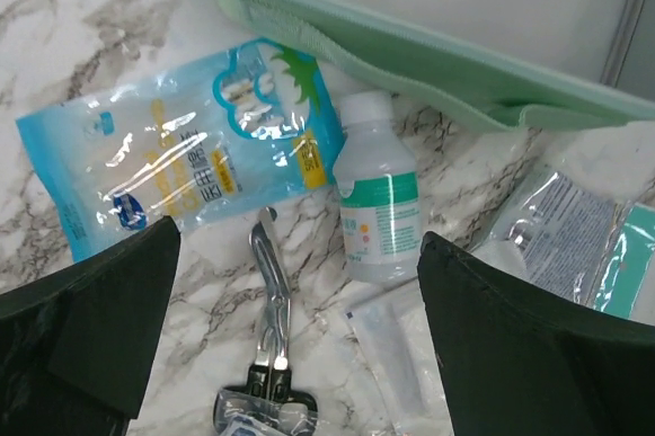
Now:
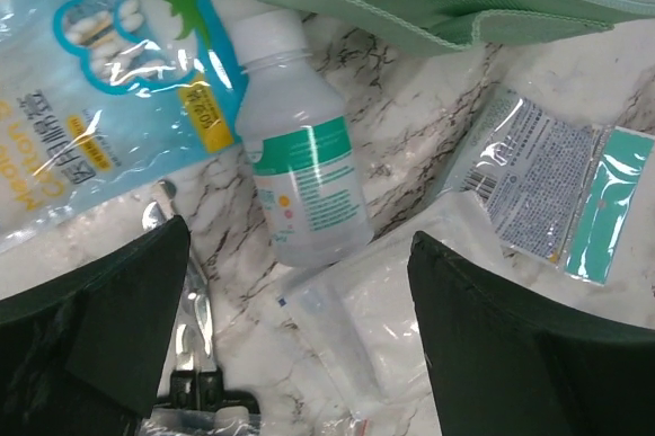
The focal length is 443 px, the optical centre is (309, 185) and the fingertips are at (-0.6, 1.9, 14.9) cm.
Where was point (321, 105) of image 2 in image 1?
[400, 161]
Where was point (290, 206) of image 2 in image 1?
[368, 233]
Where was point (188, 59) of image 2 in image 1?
[302, 118]
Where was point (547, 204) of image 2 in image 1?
[574, 260]
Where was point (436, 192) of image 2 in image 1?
[482, 240]
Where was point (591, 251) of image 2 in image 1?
[613, 305]
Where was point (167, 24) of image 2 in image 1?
[290, 92]
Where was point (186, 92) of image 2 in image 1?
[297, 142]
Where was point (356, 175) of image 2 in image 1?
[420, 217]
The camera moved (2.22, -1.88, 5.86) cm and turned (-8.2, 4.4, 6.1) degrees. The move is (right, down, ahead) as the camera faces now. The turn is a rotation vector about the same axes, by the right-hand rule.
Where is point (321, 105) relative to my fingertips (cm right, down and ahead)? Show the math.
Same point in image 1: (400, 161)
Lens distortion: small
Without the rotation = (400, 161) rotated by (8.2, -4.4, -6.1) degrees = (360, 89)
Disparity in x = 360 - 321 = 39 px
Pixels from centre = 360 - 309 = 51 px
Depth = (focal length * move right - pixels from centre * move ahead) / disparity = (443 * 2.22 - 51 * 5.86) / 39 = (983.46 - 298.86) / 39 = 684.6 / 39 = 17.6 cm
Right of the camera = (x - centre x) * depth / focal length = (321 - 309) * 17.6 / 443 = 0.5 cm
Down from the camera = (y - centre y) * depth / focal length = (105 - 185) * 17.6 / 443 = -3.2 cm
Offset = (right, down, depth) - fingertips = (0.5, -3.2, 17.6) - (-0.6, 1.9, 14.9) = (1.1, -5.1, 2.7) cm
Between the fingers? no
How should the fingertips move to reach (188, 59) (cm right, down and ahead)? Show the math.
Same point in image 1: (302, 118)
Lens distortion: small
Without the rotation = (302, 118) rotated by (8.2, -4.4, -6.1) degrees = (256, 54)
Disparity in x = 256 - 188 = 68 px
Pixels from centre = 256 - 309 = -53 px
Depth = (focal length * move right - pixels from centre * move ahead) / disparity = (443 * 2.22 - (-53) * 5.86) / 68 = (983.46 - (-310.58)) / 68 = 1294.04 / 68 = 19.0 cm
Right of the camera = (x - centre x) * depth / focal length = (188 - 309) * 19.0 / 443 = -5.2 cm
Down from the camera = (y - centre y) * depth / focal length = (59 - 185) * 19.0 / 443 = -5.4 cm
Offset = (right, down, depth) - fingertips = (-5.2, -5.4, 19.0) - (-0.6, 1.9, 14.9) = (-4.6, -7.3, 4.1) cm
Between the fingers? no
